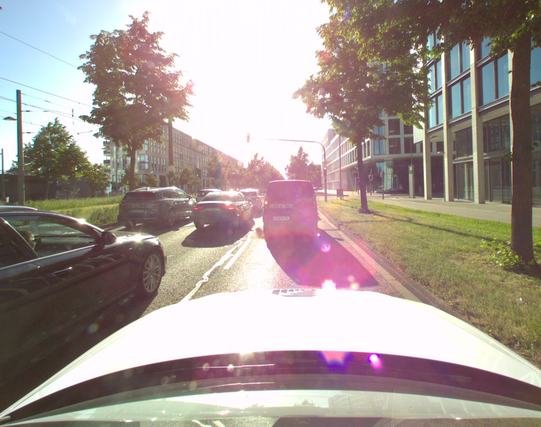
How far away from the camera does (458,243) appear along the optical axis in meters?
6.28

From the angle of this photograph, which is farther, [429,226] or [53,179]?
[53,179]

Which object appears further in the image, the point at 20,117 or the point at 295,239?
the point at 20,117

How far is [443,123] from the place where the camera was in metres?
24.1

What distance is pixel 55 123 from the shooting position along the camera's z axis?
3652cm

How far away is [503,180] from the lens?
64.5 ft

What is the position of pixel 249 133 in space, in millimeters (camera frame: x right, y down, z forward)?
(-1767, -7100, 23857)

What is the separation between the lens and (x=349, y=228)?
9041 millimetres

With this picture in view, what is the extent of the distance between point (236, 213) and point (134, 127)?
730 cm

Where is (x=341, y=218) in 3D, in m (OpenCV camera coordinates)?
(3.08, 0.20, 11.46)

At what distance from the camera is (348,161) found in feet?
225

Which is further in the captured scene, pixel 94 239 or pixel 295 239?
pixel 295 239

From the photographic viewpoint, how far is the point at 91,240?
9.91 feet

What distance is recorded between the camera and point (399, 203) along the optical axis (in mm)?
23938

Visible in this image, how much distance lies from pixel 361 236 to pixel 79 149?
89.3ft

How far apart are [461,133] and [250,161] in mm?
50872

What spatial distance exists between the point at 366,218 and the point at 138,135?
44.9ft

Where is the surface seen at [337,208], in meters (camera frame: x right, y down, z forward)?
(4.26, -0.33, 16.77)

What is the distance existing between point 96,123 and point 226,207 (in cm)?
837

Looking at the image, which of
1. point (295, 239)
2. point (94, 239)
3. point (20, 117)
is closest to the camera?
point (94, 239)

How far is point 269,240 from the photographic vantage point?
321 inches

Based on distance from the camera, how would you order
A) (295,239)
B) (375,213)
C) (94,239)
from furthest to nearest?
(375,213) > (295,239) > (94,239)

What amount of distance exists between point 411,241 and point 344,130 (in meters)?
9.82
